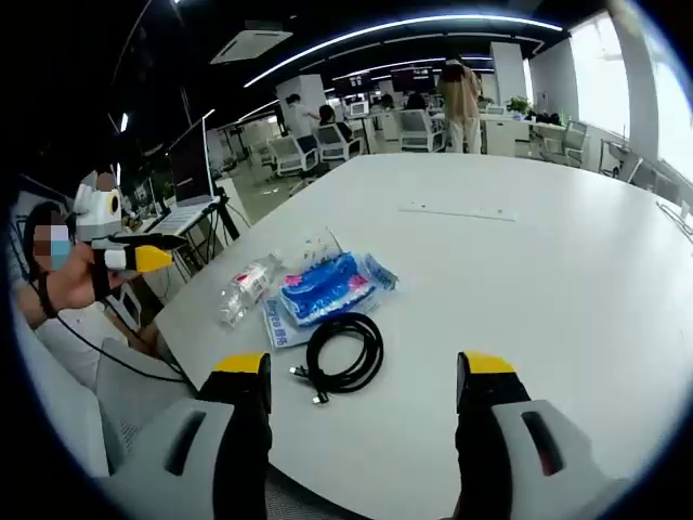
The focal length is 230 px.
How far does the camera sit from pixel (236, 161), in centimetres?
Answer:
~474.0 centimetres
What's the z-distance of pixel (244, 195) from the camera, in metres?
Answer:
~3.949 metres
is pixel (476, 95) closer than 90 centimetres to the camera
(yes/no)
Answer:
no
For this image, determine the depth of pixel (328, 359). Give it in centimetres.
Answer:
~27.2 centimetres
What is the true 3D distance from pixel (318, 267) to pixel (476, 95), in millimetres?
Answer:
~2630 millimetres
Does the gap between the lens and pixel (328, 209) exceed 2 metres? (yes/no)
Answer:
no
